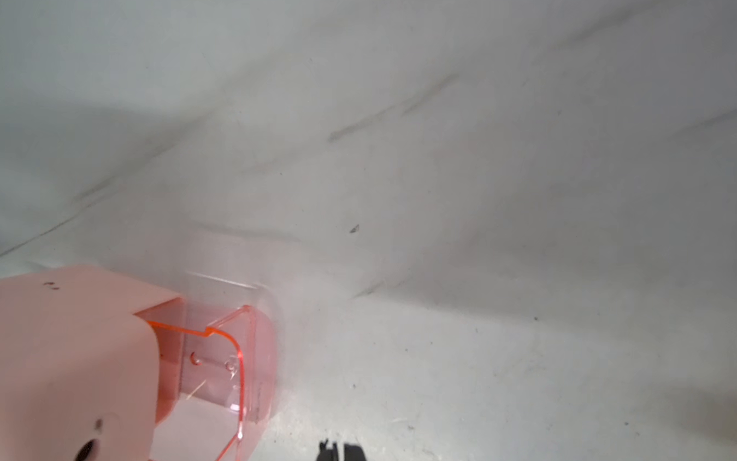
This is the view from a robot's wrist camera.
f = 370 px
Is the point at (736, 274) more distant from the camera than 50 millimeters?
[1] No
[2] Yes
[2] Yes
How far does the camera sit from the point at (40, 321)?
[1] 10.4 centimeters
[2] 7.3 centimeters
[1] 10.4 centimeters
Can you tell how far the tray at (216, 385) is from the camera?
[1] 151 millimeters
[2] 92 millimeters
[1] 151 millimeters
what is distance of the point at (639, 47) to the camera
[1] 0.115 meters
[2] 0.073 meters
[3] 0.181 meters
[1] 0.115 meters
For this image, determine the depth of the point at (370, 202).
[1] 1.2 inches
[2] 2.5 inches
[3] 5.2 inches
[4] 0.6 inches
[3] 5.2 inches
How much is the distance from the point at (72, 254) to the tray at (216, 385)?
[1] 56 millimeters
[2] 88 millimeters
[2] 88 millimeters
